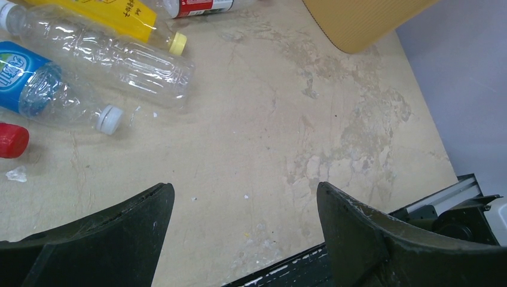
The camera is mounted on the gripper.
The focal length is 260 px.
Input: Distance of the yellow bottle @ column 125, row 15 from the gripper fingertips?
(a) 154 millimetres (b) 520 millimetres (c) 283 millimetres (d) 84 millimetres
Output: c
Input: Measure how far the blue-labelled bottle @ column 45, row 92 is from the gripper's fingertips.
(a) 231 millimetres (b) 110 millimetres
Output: a
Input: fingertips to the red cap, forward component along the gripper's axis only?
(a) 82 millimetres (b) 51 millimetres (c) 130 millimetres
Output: a
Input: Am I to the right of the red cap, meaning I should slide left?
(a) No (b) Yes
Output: b
